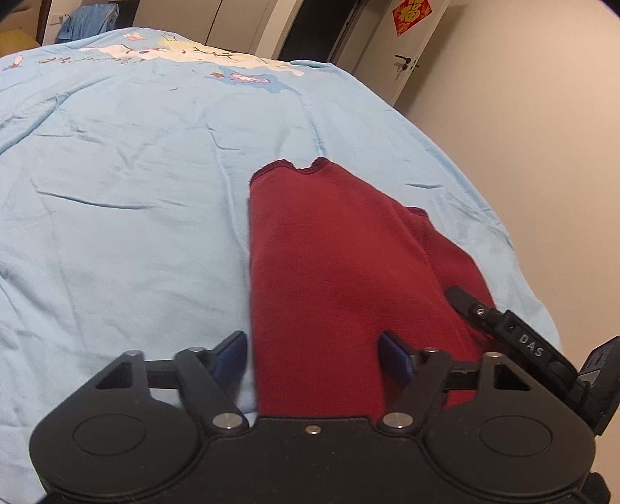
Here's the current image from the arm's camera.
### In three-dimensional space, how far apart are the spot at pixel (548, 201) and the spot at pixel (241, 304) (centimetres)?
162.5 cm.

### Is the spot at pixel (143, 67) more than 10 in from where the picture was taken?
Yes.

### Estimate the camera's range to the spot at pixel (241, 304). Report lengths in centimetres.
18.0 cm.

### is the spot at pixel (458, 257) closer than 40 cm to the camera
Yes.

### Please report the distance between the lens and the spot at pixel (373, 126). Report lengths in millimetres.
645 mm.

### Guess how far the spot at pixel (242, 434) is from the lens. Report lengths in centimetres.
6.0 cm.

